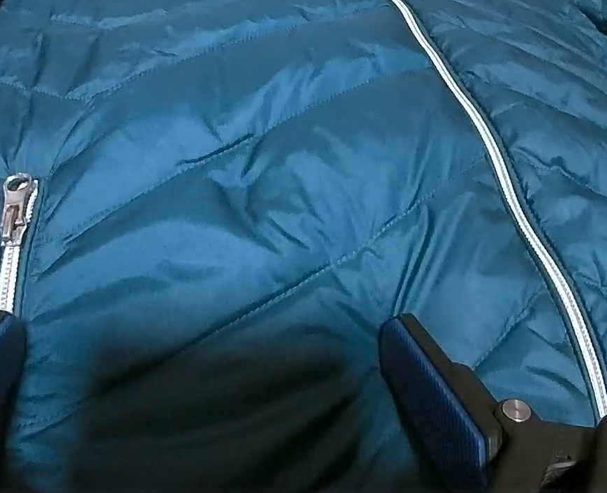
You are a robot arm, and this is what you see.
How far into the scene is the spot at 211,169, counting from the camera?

roughly 5.0 inches

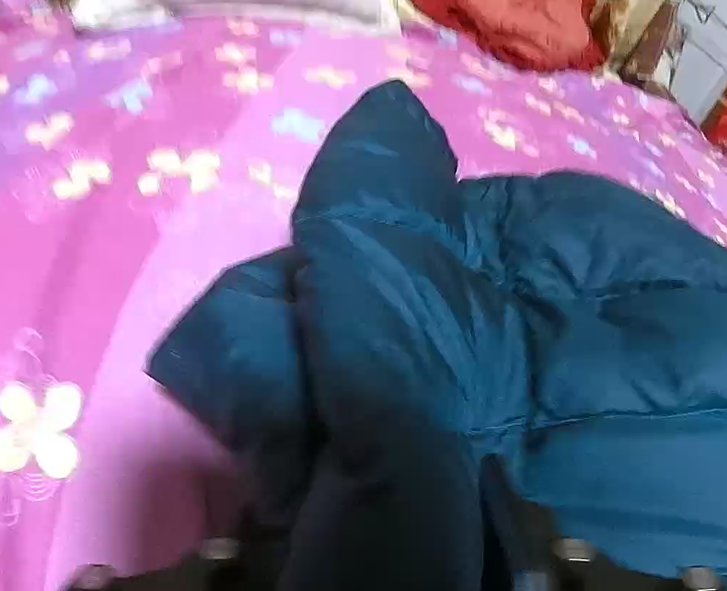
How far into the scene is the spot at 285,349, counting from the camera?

roughly 5.1 inches

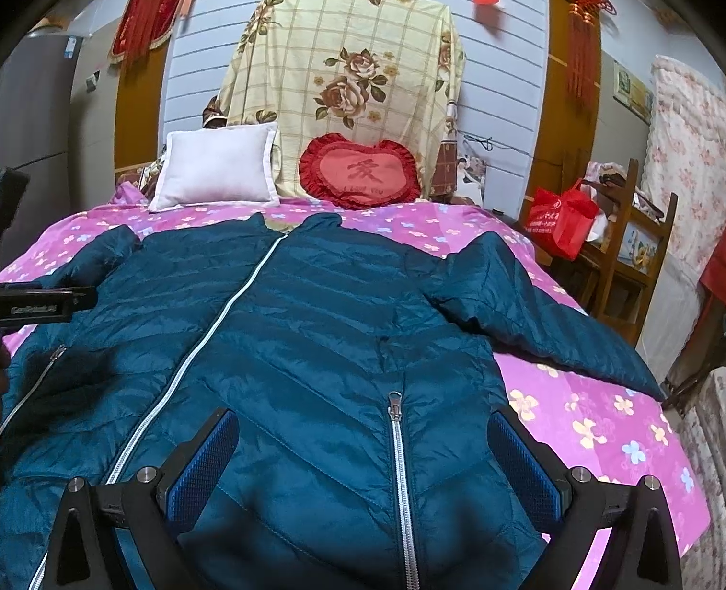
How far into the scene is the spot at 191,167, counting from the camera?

roughly 30.2 inches

